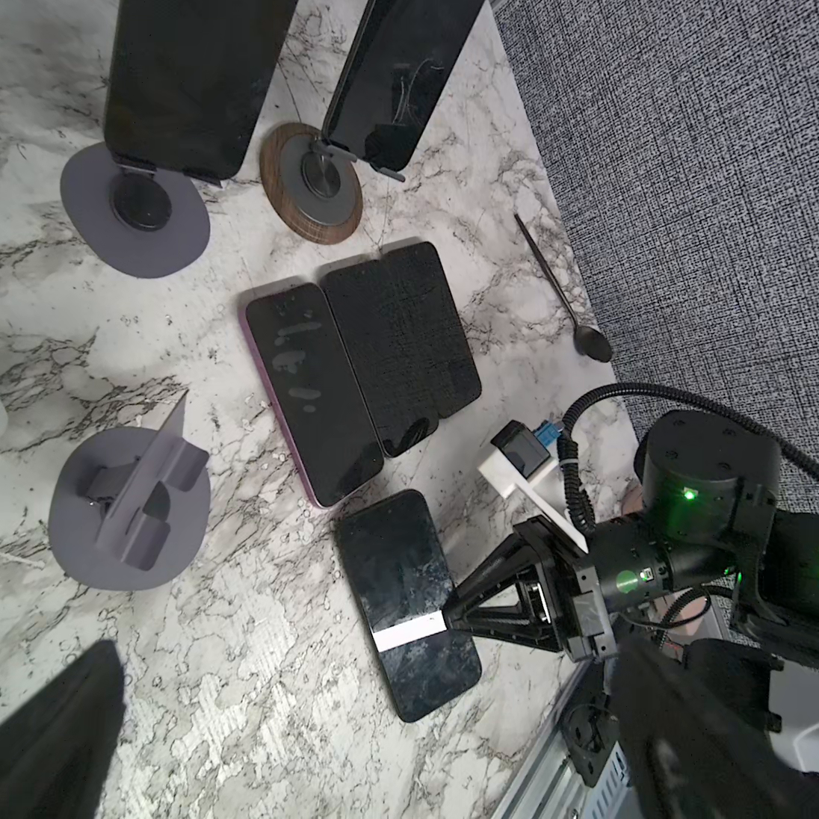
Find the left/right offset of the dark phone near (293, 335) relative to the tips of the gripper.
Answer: 48 mm to the left
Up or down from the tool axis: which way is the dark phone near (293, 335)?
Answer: down
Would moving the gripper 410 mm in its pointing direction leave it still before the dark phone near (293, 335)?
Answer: no
